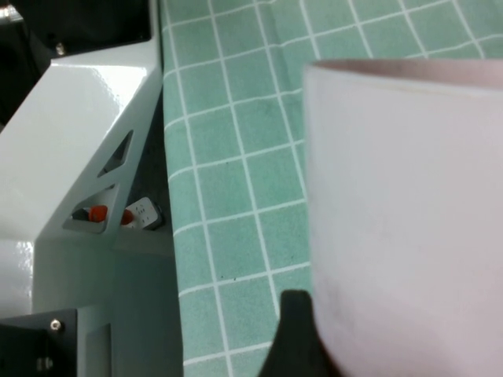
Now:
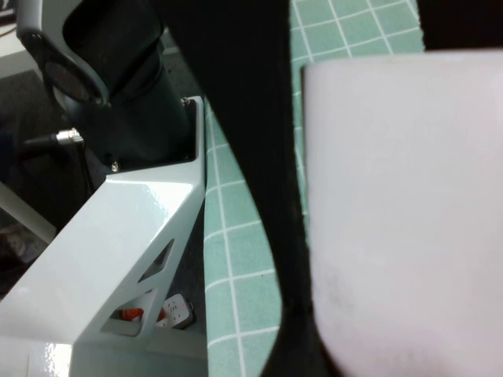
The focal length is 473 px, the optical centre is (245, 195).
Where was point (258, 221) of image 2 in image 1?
[222, 107]
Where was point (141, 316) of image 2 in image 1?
[105, 215]
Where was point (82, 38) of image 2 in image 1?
out of view
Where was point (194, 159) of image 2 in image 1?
[149, 38]
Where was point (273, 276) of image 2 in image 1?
[239, 164]
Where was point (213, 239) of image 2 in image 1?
[174, 127]
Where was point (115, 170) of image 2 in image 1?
[61, 54]
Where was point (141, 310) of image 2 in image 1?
[105, 208]
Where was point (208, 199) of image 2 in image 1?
[166, 84]
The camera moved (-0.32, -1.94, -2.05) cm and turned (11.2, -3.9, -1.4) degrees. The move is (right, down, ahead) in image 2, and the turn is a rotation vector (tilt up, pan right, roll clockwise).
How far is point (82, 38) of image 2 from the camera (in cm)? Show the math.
In image 1: out of view, so can't triangulate
Depth: about 33.5 cm
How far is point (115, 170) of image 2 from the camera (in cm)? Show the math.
In image 1: (61, 54)
Lens distortion: small
Without the rotation = (61, 54) rotated by (-11.2, 3.9, 1.4) degrees = (106, 149)
Parallax in y = 149 - 170 = -21 px
Pixels from centre = 149 - 195 = -46 px
Depth = (focal length * move down - pixels from centre * move ahead) / parallax = (473 * (-1.94) - (-46) * (-2.05)) / (-21) = (-917.62 - 94.3) / (-21) = -1011.92 / (-21) = 48.2 cm
